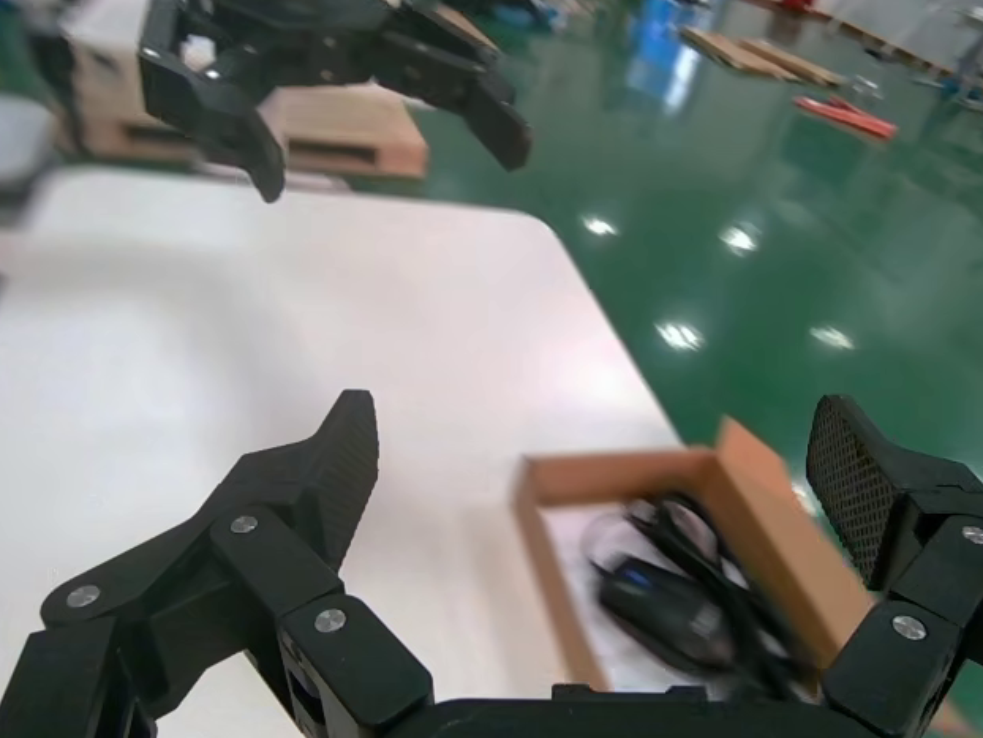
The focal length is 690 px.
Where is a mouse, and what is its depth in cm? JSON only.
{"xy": [656, 602], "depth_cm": 49.5}
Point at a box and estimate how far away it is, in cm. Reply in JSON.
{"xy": [735, 476], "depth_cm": 56.2}
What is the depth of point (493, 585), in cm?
50.2
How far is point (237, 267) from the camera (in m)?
0.721
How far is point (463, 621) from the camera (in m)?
0.476
